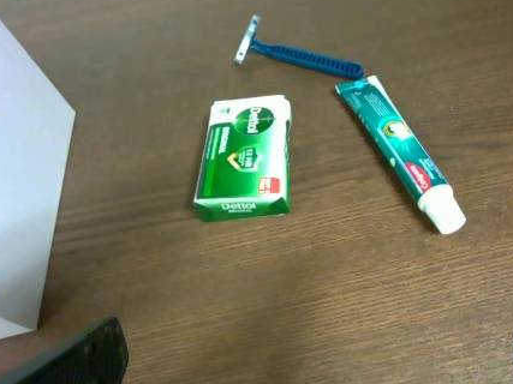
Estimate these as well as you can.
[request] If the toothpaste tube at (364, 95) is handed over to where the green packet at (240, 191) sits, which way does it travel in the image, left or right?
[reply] Left.
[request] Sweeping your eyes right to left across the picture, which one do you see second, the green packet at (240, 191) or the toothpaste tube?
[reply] The green packet.
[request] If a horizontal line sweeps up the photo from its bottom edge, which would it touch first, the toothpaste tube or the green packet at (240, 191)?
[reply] The green packet.
